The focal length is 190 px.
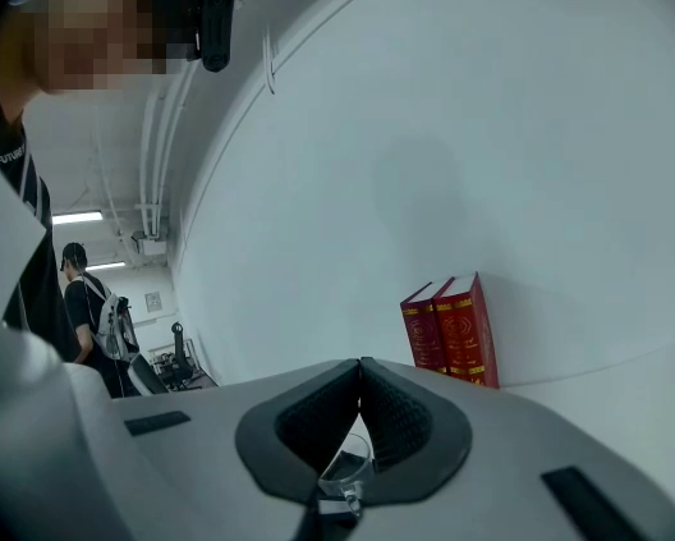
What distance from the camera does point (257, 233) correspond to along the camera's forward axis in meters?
0.844

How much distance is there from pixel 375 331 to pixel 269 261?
1.746 ft

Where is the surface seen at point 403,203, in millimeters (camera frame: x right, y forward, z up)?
(147, 403, 150)

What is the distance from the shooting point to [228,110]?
1051mm

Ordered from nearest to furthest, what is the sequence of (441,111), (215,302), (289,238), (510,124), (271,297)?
(510,124), (441,111), (289,238), (271,297), (215,302)

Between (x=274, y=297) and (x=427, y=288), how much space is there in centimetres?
65.2

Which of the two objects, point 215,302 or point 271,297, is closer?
point 271,297

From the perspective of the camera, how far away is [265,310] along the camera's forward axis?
893 millimetres

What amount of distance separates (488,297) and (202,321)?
2627 mm

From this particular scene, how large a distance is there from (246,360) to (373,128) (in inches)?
57.40

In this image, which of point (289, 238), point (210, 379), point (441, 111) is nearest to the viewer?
point (441, 111)

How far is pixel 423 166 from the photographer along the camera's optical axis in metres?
0.357

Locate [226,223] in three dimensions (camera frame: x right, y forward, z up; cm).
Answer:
(-68.1, 109.7, 28.1)

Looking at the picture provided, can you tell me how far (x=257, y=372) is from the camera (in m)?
1.133

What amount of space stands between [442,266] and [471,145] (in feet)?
0.847

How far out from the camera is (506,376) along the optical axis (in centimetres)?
29.4

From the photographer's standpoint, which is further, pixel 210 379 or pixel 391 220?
pixel 210 379

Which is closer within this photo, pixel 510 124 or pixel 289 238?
pixel 510 124

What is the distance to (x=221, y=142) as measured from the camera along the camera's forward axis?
1.114 metres

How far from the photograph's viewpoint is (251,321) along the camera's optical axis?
1.034 m

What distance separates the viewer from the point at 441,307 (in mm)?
228

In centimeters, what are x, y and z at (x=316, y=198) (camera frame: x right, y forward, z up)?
(-6.8, 57.7, 22.1)

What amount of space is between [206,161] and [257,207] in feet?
3.836
